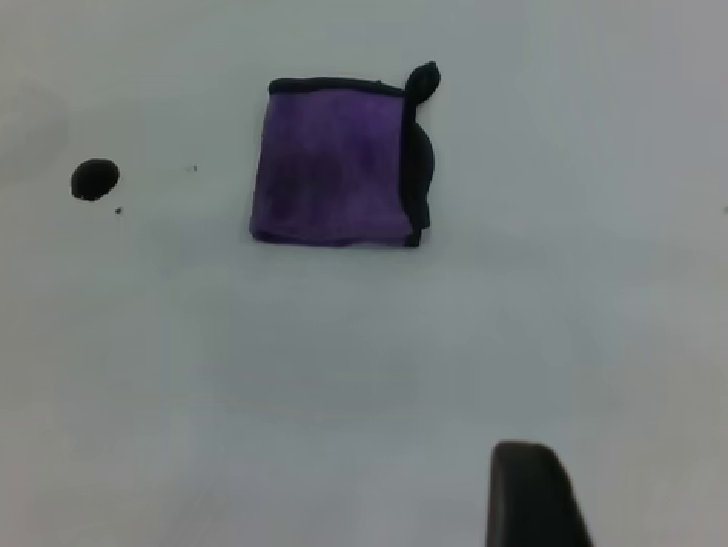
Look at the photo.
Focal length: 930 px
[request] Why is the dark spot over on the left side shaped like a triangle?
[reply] It isn't a triangle; the dark spot on the left is roundish.
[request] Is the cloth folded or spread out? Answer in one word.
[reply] Folded
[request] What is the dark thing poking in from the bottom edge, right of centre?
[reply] It looks like a black finger of the gripper.
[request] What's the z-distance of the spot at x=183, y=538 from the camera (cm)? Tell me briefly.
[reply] The depth is 48.3 cm.
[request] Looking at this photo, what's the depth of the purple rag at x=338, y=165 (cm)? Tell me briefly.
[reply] About 58.4 cm.
